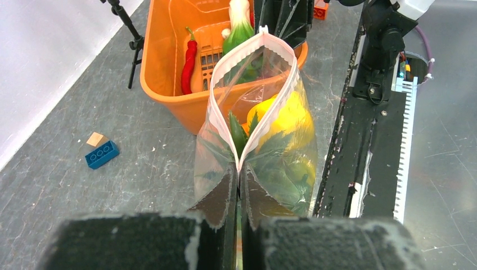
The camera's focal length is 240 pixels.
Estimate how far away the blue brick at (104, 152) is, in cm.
50.1
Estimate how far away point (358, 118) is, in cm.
48.4
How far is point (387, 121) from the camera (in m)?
0.467
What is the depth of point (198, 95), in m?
0.356
